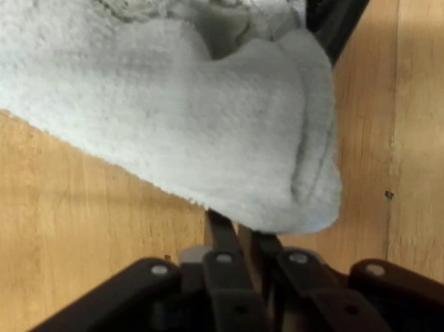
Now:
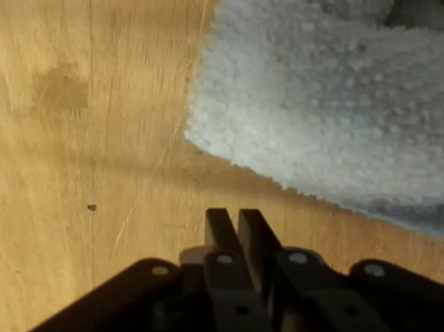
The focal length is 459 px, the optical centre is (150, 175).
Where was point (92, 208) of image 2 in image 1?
out of view
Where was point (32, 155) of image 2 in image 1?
out of view
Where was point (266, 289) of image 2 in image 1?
on the gripper
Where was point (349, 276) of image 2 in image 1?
on the gripper
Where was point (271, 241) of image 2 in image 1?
on the gripper
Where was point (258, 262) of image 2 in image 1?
on the gripper
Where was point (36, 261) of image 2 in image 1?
out of view
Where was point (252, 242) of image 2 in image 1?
on the gripper
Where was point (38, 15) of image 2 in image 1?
out of view
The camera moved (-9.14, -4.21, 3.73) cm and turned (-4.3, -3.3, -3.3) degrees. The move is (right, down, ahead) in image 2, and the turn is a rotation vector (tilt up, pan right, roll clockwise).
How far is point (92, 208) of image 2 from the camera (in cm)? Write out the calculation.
In image 1: out of view, so can't triangulate
Depth by eye ≈ 30.6 cm
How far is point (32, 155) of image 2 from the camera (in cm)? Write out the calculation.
In image 1: out of view, so can't triangulate
Depth by eye ≈ 30.9 cm
